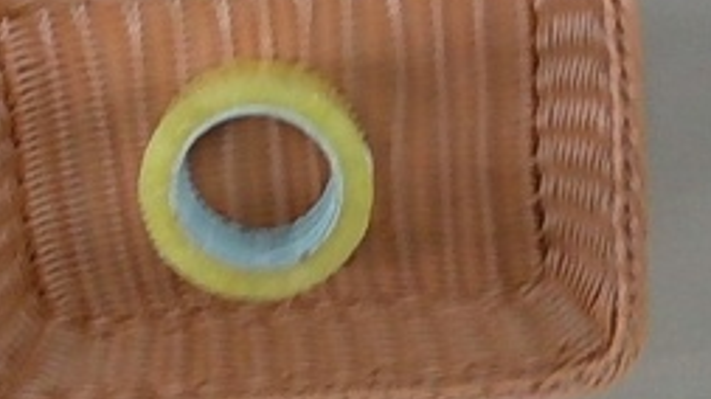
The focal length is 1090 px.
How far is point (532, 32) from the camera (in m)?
0.56
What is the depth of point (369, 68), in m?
0.56
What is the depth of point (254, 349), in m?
0.56
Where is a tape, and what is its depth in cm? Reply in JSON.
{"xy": [223, 257], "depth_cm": 54.2}
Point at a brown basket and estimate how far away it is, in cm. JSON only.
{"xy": [470, 26], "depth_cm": 56.0}
